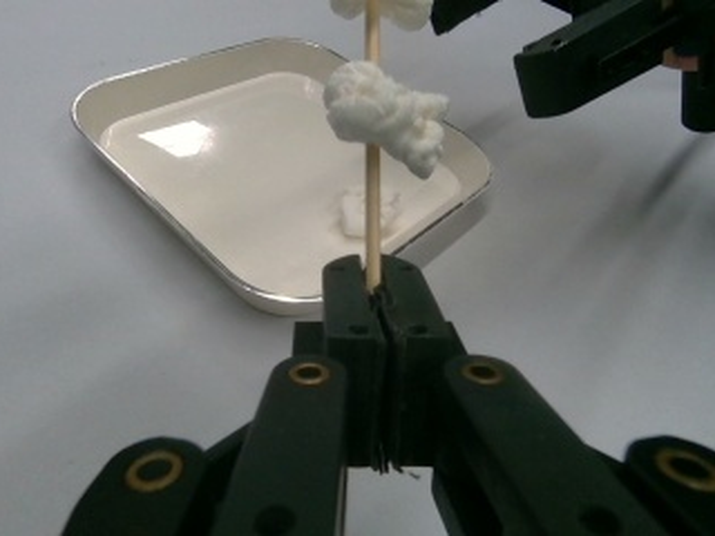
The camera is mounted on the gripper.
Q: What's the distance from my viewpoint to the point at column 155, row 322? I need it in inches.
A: 6.2 inches.
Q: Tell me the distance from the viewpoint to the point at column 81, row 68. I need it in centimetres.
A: 24.2 centimetres.
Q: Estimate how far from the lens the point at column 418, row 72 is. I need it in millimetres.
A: 327 millimetres.
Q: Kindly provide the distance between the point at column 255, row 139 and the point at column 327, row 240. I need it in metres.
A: 0.071 metres.
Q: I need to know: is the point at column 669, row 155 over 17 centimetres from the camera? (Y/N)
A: Y.
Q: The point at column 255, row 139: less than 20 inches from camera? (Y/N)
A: Y.
